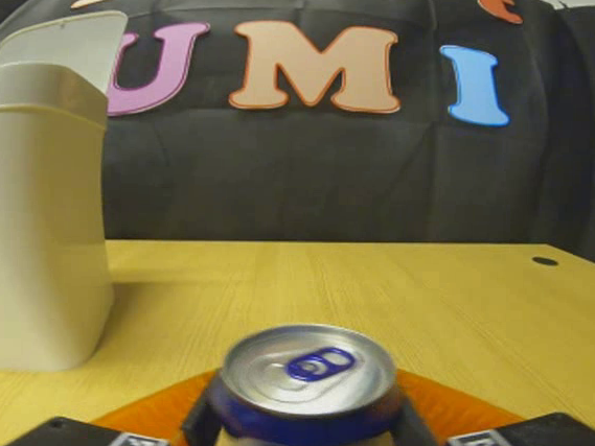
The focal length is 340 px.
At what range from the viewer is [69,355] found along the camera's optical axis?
18.7 centimetres

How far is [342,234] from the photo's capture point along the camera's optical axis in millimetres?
704

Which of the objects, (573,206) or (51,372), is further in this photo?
(573,206)

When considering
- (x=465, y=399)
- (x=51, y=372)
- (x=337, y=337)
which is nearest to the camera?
(x=465, y=399)

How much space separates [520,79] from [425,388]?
74.7cm

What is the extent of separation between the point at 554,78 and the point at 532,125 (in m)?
0.149

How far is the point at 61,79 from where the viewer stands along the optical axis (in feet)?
0.535

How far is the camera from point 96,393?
16.6 centimetres

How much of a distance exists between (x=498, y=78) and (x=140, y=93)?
75.7 centimetres

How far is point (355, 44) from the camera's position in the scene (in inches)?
22.59

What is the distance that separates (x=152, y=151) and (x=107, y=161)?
0.115 meters

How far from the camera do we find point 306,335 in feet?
0.439

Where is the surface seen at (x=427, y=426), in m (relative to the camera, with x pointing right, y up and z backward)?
(0.044, -0.078, -0.086)

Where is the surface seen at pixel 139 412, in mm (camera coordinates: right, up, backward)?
(-61, -80, -95)

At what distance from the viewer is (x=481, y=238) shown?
0.645 m

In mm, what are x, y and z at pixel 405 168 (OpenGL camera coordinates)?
(224, 132, -656)

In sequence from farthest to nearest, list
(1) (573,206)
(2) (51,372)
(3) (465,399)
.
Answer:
(1) (573,206) → (2) (51,372) → (3) (465,399)

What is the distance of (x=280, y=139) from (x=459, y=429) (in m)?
0.629

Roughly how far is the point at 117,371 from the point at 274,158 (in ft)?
1.768

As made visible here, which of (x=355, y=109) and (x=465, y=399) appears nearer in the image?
(x=465, y=399)

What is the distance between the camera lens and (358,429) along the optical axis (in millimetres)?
88

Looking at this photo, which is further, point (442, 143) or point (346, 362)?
point (442, 143)

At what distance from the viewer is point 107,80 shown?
0.567 metres
